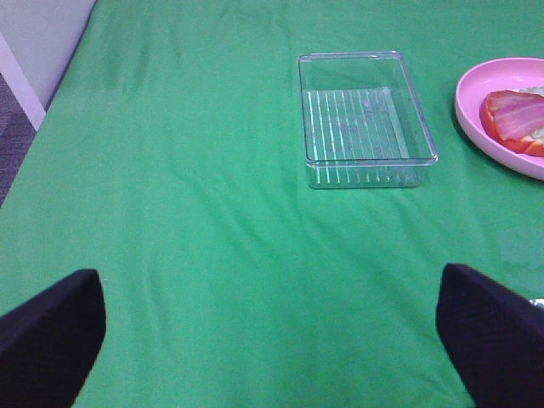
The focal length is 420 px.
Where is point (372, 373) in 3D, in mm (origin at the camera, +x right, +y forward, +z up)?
(82, 339, -151)

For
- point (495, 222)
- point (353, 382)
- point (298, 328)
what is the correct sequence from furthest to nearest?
point (495, 222), point (298, 328), point (353, 382)

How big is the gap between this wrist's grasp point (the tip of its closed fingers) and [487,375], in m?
0.057

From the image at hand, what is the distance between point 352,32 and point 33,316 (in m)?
0.657

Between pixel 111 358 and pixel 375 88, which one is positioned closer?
pixel 111 358

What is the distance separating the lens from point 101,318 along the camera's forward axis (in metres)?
0.119

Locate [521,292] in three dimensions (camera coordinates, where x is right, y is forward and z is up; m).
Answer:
(0.225, 0.380, -0.096)

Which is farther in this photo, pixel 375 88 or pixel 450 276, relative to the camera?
pixel 375 88

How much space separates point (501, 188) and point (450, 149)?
71 millimetres

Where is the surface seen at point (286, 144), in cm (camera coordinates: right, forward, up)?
(2.0, 50.7, 5.0)

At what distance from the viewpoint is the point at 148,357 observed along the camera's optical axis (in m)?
0.350

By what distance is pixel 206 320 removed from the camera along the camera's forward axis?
36.9 centimetres

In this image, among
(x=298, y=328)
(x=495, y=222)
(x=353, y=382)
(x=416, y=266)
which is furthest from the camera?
(x=495, y=222)

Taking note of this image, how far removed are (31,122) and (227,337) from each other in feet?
1.365

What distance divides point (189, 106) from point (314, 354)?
35.0 cm

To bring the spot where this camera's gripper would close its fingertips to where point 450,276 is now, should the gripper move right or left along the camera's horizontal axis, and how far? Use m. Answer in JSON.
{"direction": "right", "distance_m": 0.049}

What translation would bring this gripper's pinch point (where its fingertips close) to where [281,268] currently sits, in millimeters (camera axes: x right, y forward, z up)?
(11, 279, -47)

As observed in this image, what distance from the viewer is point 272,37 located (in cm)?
65.8

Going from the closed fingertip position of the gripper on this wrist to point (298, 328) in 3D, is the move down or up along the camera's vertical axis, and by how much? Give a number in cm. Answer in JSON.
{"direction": "down", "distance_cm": 9.2}

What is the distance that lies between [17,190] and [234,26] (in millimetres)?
403

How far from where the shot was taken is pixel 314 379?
0.337m

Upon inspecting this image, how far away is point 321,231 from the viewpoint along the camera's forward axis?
0.426 metres

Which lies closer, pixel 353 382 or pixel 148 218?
pixel 353 382

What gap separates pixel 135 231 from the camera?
43.0cm

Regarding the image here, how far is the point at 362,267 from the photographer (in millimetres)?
399

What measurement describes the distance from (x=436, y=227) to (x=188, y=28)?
49.0cm

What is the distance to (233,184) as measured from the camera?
1.535ft
